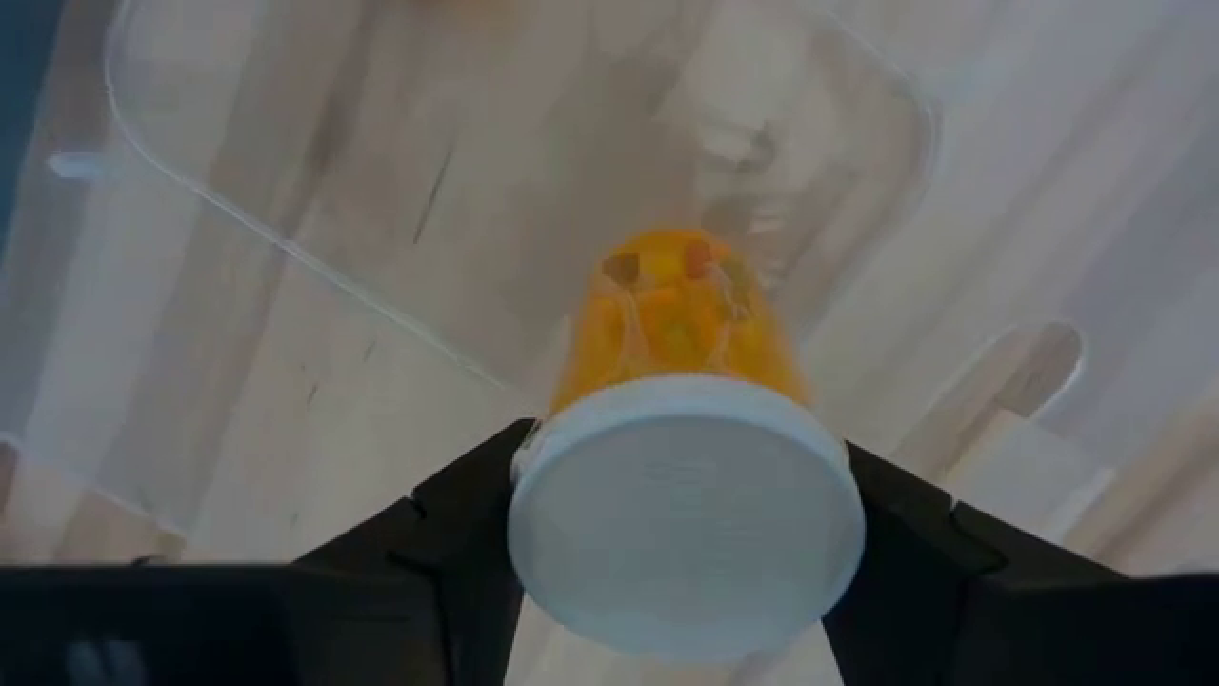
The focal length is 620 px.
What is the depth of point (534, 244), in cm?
14.9
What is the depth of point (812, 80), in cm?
13.6
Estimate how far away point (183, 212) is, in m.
0.148
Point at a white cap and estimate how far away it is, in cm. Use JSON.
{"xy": [688, 511], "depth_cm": 7.4}
